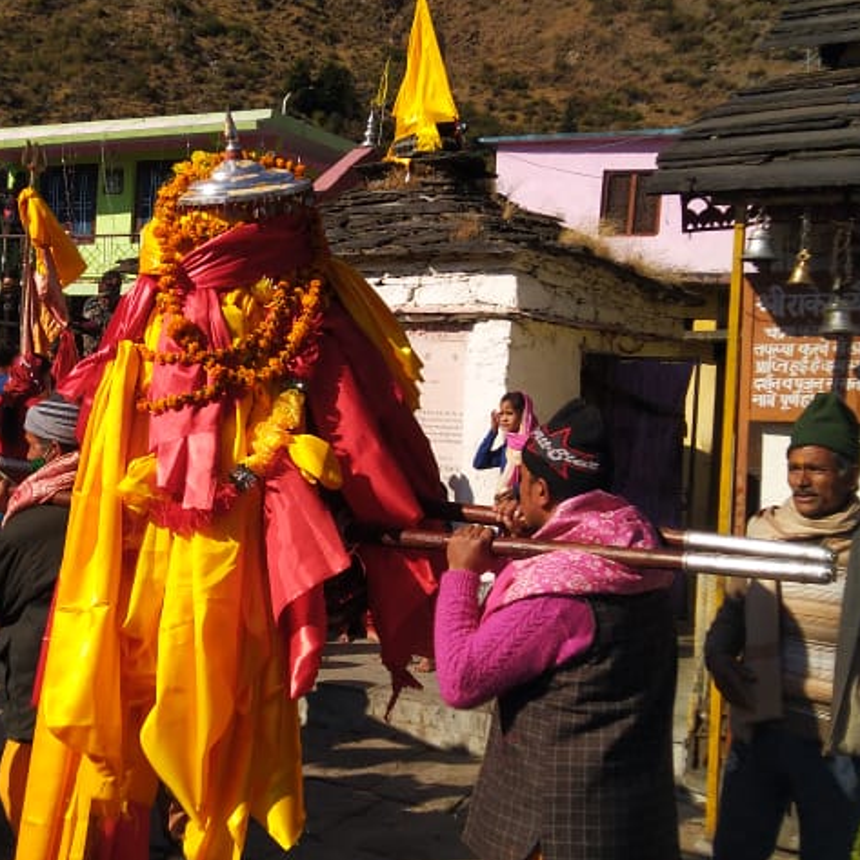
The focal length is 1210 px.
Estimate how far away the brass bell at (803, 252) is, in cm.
574.6
